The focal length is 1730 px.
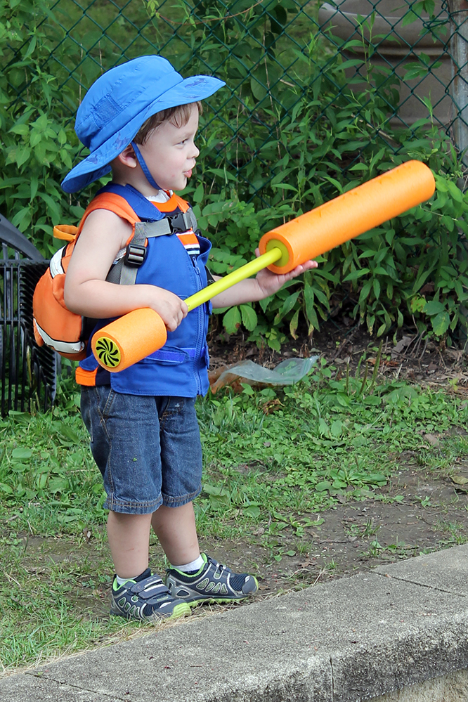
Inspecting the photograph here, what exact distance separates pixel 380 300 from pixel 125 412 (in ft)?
14.3

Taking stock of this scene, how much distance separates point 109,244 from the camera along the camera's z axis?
400 centimetres

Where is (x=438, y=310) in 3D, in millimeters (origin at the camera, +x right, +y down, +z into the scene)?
(956, -187, 8078)

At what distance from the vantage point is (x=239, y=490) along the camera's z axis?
19.7 feet

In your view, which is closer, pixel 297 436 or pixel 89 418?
pixel 89 418

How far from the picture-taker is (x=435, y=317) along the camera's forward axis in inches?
320

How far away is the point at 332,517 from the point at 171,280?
1741 mm

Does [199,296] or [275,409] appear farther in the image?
[275,409]

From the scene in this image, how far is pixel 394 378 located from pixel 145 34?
9.49 metres

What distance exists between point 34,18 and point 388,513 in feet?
10.5

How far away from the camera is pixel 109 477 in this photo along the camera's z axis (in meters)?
4.29

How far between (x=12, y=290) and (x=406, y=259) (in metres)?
2.00

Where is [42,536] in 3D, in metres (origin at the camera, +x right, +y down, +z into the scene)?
(-0.61, 0.59, 5.48)

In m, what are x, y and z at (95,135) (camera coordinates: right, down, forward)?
(-0.33, -0.51, 4.14)

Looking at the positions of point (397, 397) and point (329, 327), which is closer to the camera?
point (397, 397)

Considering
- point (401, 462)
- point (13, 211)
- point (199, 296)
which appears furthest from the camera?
point (13, 211)

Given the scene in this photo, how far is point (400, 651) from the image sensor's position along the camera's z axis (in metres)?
3.77

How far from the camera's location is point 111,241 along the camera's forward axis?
4.01m

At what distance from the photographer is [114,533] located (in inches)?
172

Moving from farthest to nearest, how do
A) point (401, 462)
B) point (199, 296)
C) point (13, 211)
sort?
point (13, 211) > point (401, 462) > point (199, 296)

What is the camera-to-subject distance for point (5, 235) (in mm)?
7336

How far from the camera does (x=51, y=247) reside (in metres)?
7.71

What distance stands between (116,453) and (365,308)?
14.4ft
